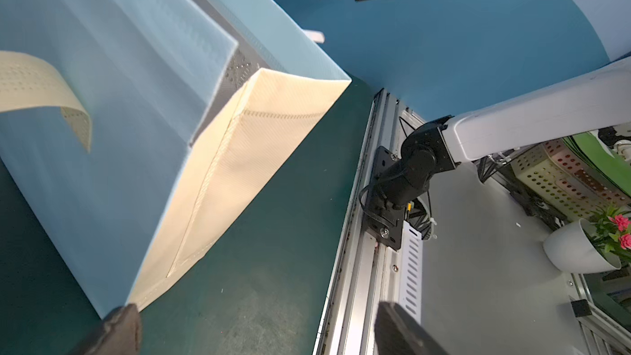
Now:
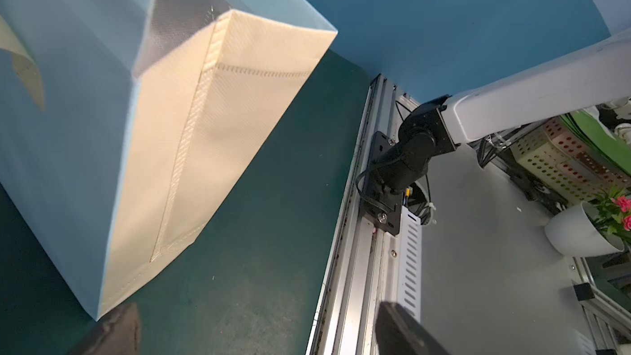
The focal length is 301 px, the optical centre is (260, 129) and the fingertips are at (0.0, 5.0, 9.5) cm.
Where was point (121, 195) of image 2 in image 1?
[159, 231]
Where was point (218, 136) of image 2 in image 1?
[238, 167]
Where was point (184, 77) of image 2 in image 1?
[219, 129]
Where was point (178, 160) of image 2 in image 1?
[202, 190]
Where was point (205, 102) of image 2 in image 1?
[230, 140]
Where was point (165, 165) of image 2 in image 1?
[192, 197]
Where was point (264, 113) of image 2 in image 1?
[281, 147]
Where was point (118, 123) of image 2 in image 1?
[167, 179]
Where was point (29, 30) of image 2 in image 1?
[86, 88]
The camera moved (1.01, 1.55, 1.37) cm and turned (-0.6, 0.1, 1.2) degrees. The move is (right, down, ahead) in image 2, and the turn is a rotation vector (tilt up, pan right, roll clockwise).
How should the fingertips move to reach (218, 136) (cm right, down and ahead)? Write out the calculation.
Match in image 1: (238, 167)
Lens distortion: small, but non-square pixels can throw off triangulation
Depth by eye ≈ 15.2 cm
Right of the camera = (x - centre x) × depth / focal length = (218 - 260) × 15.2 / 301 = -2.1 cm
Down from the camera = (y - centre y) × depth / focal length = (136 - 129) × 15.2 / 301 = 0.4 cm
From the fingertips = (right, down, depth) - fingertips = (-2.1, 0.4, 15.2) - (0.0, 5.0, 9.5) = (-2.1, -4.6, 5.7) cm
If I closed now, would that point be between the fingertips? no
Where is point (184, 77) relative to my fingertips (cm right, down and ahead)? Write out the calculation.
Match in image 1: (219, 129)
Lens distortion: small, but non-square pixels can throw off triangulation
Depth by eye ≈ 10.0 cm
Right of the camera = (x - centre x) × depth / focal length = (184 - 260) × 10.0 / 301 = -2.5 cm
Down from the camera = (y - centre y) × depth / focal length = (77 - 129) × 10.0 / 301 = -1.7 cm
From the fingertips = (right, down, depth) - fingertips = (-2.5, -1.7, 10.0) - (0.0, 5.0, 9.5) = (-2.5, -6.7, 0.5) cm
If I closed now, would that point be between the fingertips? no
